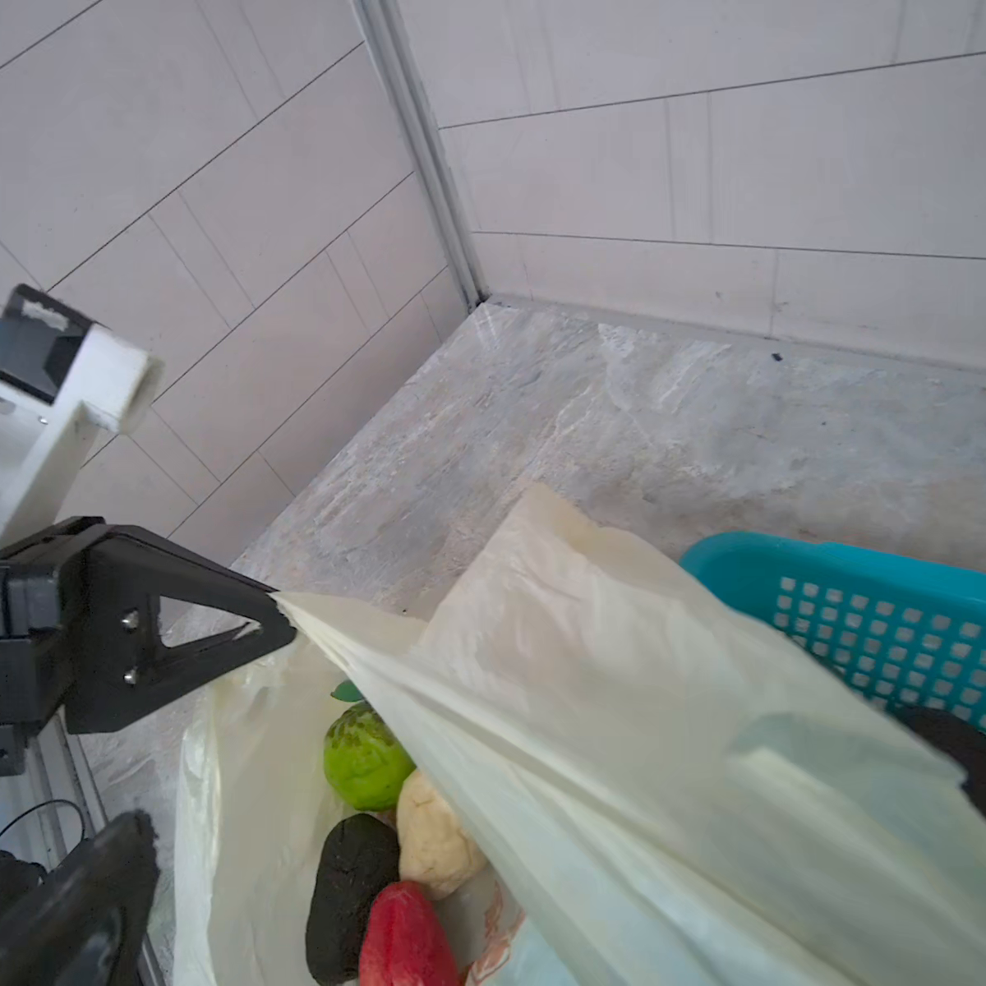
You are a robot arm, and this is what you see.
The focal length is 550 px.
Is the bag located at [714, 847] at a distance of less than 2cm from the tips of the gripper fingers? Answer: no
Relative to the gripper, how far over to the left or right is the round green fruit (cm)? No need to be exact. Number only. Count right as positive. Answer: -4
